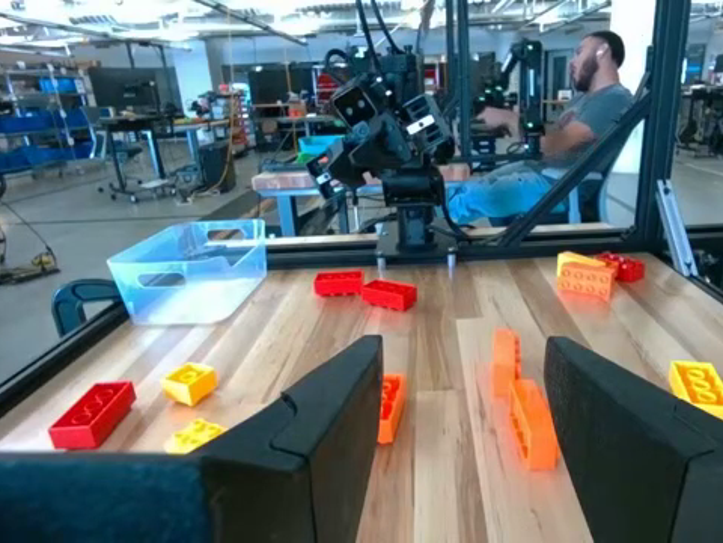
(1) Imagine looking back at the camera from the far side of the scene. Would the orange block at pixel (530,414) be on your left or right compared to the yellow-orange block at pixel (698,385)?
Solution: right
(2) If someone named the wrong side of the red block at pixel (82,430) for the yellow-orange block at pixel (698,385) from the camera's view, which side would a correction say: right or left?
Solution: right
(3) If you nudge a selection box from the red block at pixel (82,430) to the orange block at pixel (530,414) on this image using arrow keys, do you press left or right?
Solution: right
